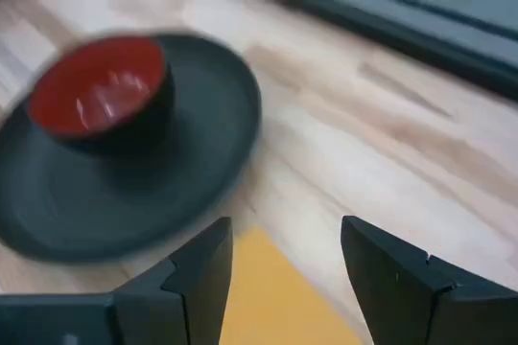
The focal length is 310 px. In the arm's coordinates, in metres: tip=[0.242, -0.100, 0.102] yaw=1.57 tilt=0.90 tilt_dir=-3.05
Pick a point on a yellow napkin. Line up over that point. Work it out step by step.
Yellow napkin: at (279, 312)
Going straight down, the gripper lands at: (293, 287)
Error right in the picture ≈ -0.009 m
Error up in the picture ≈ -0.016 m
Picture right, in the arm's axes = (cos(yaw), sin(yaw)) = (cos(1.57), sin(1.57)) = (0.001, 1.000)
Picture up, in the arm's axes = (-sin(yaw), cos(yaw)) = (-1.000, 0.001)
Move = error right × picture right + error up × picture up = -0.009 × (0.001, 1.000) + (-0.016) × (-1.000, 0.001) = (0.016, -0.009) m
Target = tip + move = (0.242, -0.100) + (0.016, -0.009) = (0.258, -0.109) m
Distance to move = √(0.016² + (-0.009)²) = 0.018 m
Lined up before the move (within 0.02 m)? 0.018 < 0.02, so yes
